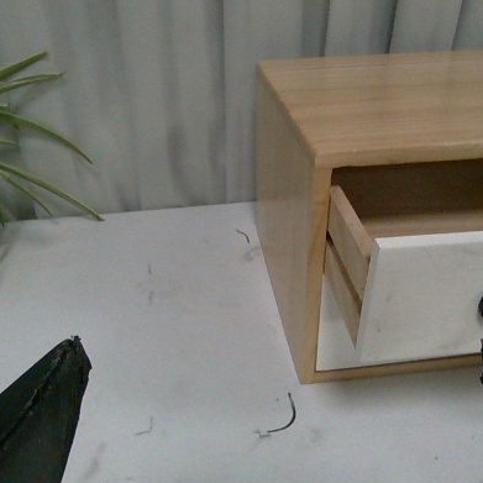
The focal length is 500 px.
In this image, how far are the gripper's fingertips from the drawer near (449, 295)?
18.4 cm
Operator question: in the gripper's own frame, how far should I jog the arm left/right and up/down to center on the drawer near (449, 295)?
10.6 cm to the right, 8.7 cm down
